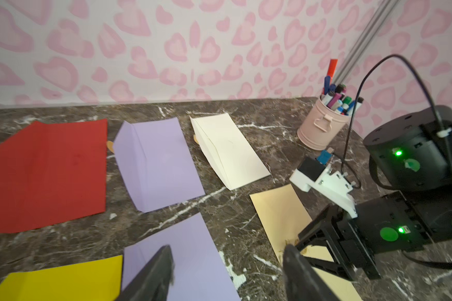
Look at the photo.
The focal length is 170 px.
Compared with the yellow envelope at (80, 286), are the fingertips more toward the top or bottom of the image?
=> top
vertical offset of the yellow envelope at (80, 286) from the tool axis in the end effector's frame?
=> down by 0.155 m
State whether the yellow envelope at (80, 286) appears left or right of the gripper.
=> left
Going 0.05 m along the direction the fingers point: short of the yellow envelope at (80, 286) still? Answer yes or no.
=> yes
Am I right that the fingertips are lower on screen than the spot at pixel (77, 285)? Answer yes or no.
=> no
